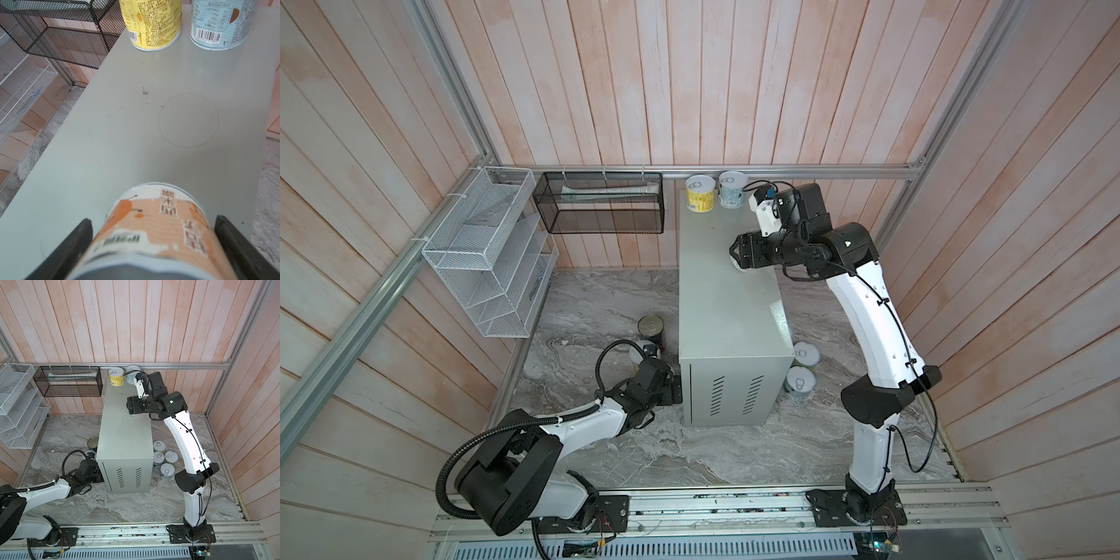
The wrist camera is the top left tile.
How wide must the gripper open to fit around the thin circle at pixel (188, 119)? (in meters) ~0.060 m
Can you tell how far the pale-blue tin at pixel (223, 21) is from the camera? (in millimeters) ~163 mm
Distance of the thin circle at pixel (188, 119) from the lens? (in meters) ~0.160 m
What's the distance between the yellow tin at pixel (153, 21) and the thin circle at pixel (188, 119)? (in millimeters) ~115 mm
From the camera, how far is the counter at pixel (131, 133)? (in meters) ~0.166 m
